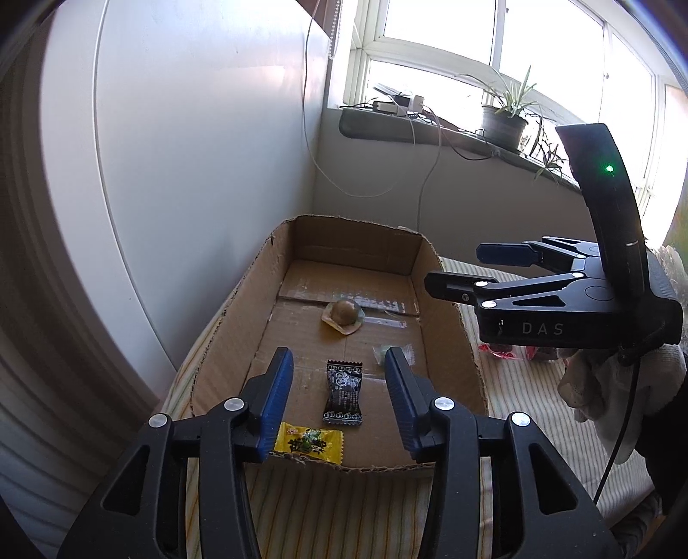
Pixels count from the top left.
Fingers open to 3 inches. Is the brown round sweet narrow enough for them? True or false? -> true
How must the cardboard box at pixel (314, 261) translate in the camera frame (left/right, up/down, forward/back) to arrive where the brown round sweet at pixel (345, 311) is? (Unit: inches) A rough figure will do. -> right: 1 inch, down: 2 inches and back: 3 inches
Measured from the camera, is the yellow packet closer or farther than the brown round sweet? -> closer
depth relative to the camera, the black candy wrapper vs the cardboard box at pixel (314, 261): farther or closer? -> closer
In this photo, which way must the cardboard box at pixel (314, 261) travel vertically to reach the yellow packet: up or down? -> down
